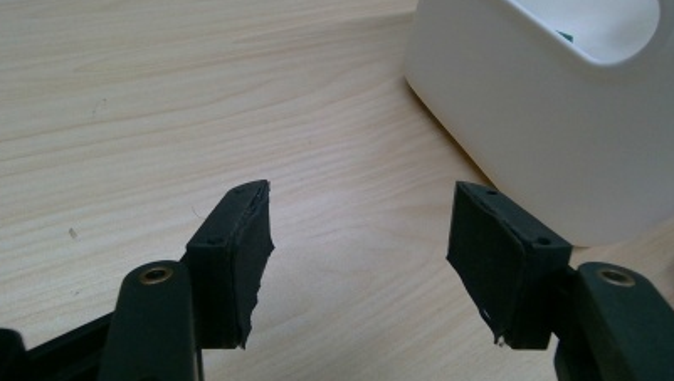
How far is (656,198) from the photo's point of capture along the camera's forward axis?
0.469 feet

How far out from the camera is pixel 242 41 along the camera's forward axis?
25.7 centimetres

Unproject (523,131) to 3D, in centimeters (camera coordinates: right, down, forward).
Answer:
(8.6, -2.7, 16.9)

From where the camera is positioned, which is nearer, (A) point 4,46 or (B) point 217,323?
(B) point 217,323

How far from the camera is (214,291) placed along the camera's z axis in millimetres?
75

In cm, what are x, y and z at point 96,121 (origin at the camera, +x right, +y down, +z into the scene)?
(-13.1, -3.7, 19.5)

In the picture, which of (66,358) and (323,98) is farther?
(323,98)

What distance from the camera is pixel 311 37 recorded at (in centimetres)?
27.0

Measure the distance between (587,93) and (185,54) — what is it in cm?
22.5

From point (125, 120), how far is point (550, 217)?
0.741ft

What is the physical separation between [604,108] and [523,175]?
5.0 cm

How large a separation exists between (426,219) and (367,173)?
40 millimetres

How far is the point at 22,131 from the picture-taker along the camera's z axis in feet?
0.604

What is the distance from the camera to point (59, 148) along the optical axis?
0.181 meters

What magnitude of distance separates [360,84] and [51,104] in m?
0.182

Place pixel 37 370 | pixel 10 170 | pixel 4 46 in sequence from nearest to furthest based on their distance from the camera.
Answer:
pixel 37 370 < pixel 10 170 < pixel 4 46

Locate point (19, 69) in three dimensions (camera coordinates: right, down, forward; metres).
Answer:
(-0.186, -0.071, 0.210)

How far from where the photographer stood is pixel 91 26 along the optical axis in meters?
0.243

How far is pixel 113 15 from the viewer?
9.97 inches

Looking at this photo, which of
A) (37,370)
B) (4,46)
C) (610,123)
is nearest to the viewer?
(37,370)

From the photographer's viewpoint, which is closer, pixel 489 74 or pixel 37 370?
pixel 37 370

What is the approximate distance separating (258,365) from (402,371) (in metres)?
0.056

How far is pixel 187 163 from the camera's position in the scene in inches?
7.37
